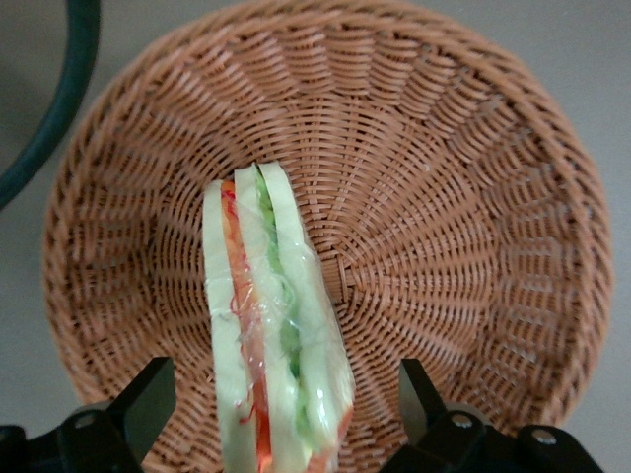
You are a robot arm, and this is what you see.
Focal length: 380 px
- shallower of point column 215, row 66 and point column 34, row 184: Point column 215, row 66.
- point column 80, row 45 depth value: 23.2 cm.
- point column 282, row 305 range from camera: 16.1 cm.
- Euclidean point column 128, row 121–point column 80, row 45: 8.7 cm.
